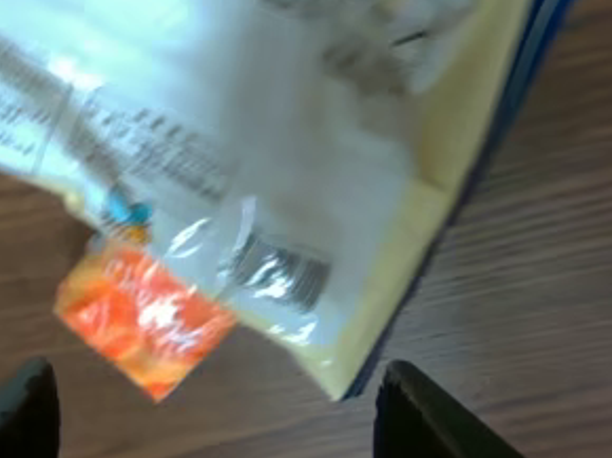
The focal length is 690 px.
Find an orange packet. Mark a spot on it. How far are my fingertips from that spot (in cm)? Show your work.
Where the fingertips would meet: pixel (212, 398), depth ≈ 9.5 cm
Orange packet: pixel (127, 307), depth ≈ 22.9 cm
Forward = object depth - fingertip depth = 22.9 - 9.5 = 13.4 cm
Right of the fingertips ≈ -2.8 cm
Down from the fingertips ≈ 1.9 cm
Straight-line distance = √(forward² + right² + down²) = √(13.4² + (-2.8)² + 1.9²) = 13.8 cm
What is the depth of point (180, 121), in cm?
16.6
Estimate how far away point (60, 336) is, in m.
0.28
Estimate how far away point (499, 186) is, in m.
0.22
